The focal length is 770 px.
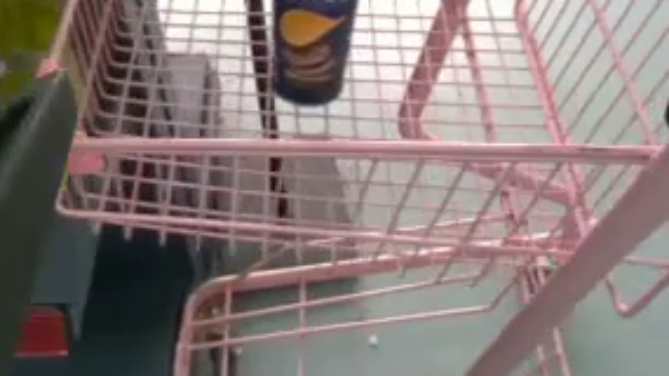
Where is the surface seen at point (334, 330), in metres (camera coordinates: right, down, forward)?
(0.000, 0.201, 1.131)

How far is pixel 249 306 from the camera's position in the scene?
1.154 m

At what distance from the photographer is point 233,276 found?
1109 millimetres

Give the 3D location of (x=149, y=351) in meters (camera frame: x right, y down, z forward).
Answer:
(-0.239, 0.208, 1.009)

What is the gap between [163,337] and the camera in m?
1.021

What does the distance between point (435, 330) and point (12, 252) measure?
1.090 metres

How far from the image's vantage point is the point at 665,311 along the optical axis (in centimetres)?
119.1

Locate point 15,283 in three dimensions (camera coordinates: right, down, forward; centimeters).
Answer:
(-4.2, 1.2, 10.2)

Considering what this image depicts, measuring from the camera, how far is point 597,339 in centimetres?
117.1

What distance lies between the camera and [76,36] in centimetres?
56.5

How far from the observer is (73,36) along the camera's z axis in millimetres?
557

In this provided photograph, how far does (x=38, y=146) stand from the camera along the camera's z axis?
4.32 inches

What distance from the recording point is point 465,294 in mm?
1191
